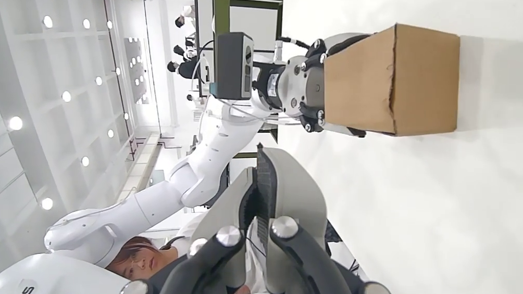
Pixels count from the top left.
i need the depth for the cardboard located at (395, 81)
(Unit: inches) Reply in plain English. The distance between the lens and the cardboard located at (395, 81) is 7 inches.
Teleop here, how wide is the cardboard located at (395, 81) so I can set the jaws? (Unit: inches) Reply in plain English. The real-world width of the cardboard located at (395, 81) is close to 3 inches.
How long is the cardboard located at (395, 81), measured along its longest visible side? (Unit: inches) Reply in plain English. The overall length of the cardboard located at (395, 81) works out to 5 inches.
